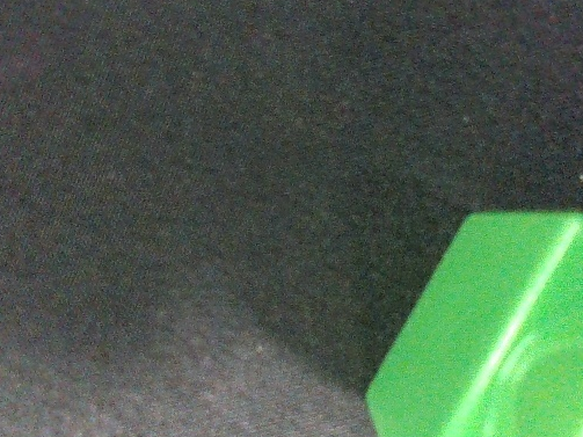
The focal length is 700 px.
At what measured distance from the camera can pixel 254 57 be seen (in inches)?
3.96

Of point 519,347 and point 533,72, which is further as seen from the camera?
point 533,72

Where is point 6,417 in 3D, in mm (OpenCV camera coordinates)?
(-40, 28, 101)

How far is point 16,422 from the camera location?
0.332 ft

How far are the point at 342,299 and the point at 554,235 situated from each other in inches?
1.62

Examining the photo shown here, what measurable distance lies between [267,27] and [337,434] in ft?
0.193

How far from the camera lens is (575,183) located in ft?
0.328

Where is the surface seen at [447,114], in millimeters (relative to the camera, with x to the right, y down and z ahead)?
(22, -15, 100)

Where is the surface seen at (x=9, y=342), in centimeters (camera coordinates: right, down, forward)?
(-4.0, 1.8, 10.1)

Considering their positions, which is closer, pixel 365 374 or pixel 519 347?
pixel 519 347

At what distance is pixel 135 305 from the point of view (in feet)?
0.331

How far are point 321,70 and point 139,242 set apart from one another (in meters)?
0.036

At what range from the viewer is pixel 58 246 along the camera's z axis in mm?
101

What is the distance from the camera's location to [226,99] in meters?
0.101

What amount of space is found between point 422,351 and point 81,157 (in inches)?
2.14

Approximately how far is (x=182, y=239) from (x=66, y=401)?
28 millimetres

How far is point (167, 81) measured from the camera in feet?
0.331

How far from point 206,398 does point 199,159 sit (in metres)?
0.034

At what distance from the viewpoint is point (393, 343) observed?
0.101 metres

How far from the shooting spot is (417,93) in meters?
0.100

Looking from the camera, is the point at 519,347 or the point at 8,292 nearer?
the point at 519,347
